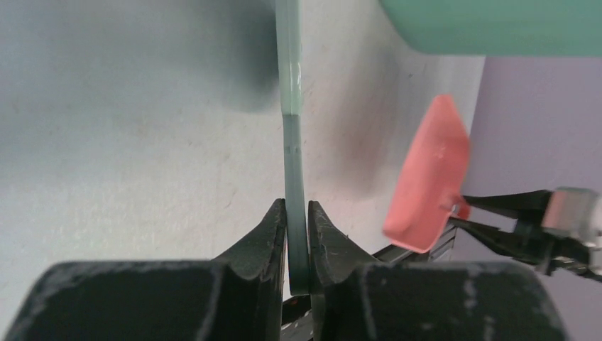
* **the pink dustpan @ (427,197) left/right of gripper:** right
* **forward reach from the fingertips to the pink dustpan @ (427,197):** 108 mm
